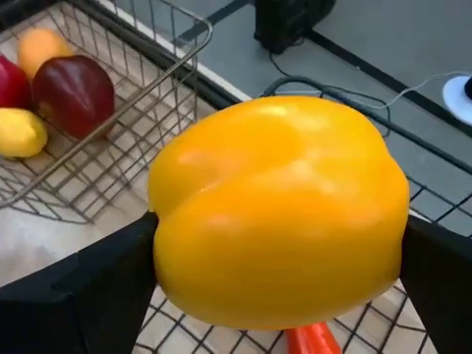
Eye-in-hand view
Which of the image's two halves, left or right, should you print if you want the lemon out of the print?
right
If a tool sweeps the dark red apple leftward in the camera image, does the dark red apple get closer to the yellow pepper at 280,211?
no
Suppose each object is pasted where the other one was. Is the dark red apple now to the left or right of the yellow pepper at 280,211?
right
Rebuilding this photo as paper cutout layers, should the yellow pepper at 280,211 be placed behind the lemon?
no
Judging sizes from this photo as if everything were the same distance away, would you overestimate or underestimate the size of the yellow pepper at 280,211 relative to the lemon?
overestimate
